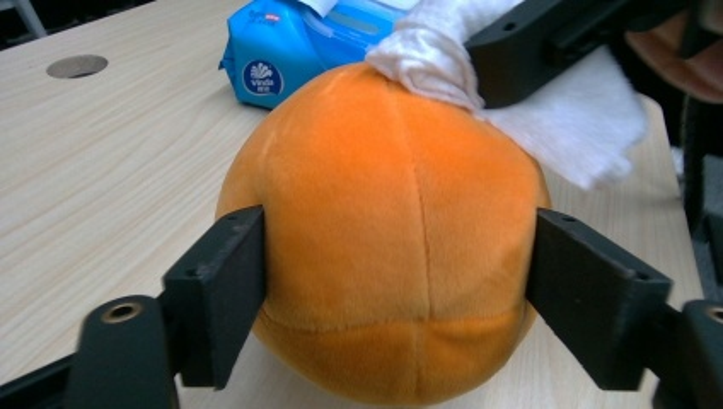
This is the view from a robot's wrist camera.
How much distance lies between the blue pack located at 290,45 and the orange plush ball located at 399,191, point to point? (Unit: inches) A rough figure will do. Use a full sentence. The blue pack located at 290,45 and the orange plush ball located at 399,191 are 9 in apart.
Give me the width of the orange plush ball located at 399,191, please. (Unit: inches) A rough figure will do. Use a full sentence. The width of the orange plush ball located at 399,191 is 4 in.
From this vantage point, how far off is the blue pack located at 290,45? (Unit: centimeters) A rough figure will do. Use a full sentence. The distance from the camera to the blue pack located at 290,45 is 27 cm.
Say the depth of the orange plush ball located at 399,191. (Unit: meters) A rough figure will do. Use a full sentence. The depth of the orange plush ball located at 399,191 is 0.08 m.
